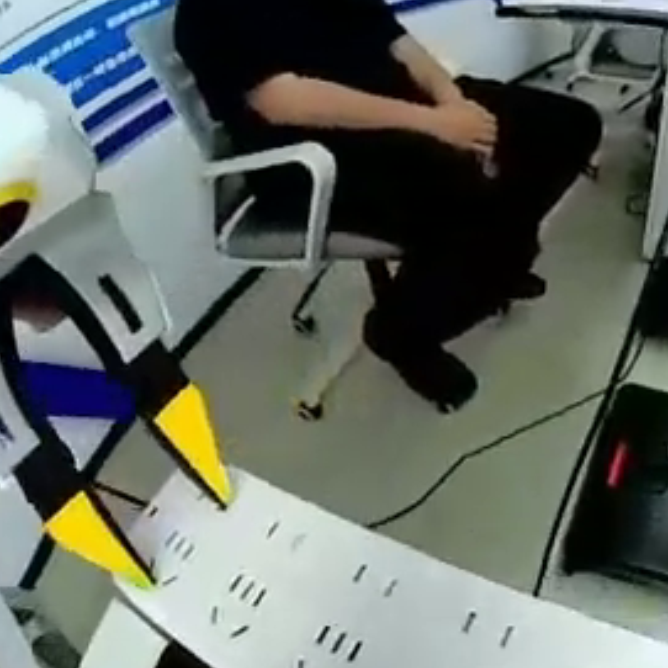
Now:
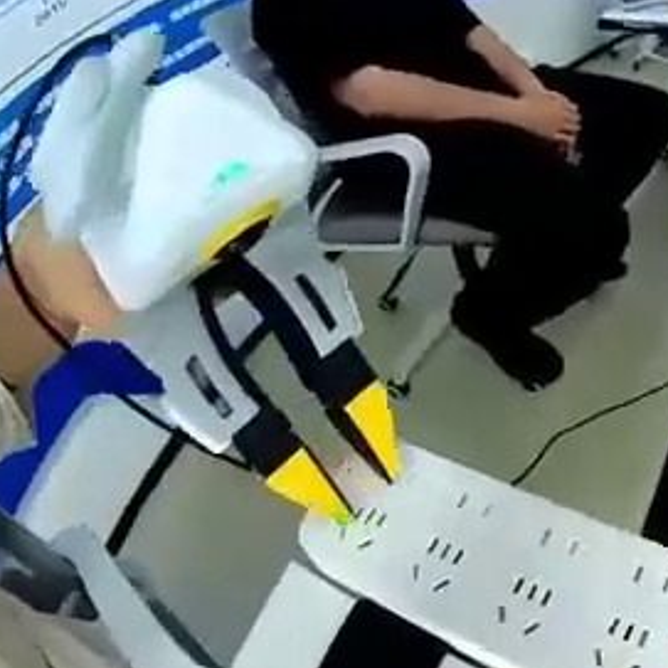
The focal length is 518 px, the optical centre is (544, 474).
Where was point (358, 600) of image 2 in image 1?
[169, 643]
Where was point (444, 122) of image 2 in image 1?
[358, 131]
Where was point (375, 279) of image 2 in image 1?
[287, 297]
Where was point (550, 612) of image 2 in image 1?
out of view
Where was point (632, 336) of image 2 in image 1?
[550, 355]
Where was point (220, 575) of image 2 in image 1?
hidden
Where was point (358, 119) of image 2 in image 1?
[268, 128]
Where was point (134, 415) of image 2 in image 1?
hidden
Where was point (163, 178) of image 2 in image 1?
moved
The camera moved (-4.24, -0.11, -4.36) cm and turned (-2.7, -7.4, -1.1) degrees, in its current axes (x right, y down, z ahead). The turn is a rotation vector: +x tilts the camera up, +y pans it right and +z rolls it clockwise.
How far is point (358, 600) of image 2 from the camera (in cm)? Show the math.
Match in image 1: (169, 643)
Lens distortion: too large to triangulate
Depth by eye ≈ 22.2 cm
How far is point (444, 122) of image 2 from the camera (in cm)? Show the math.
Match in image 1: (358, 131)
Lens distortion: too large to triangulate
Depth by eye ≈ 68.0 cm
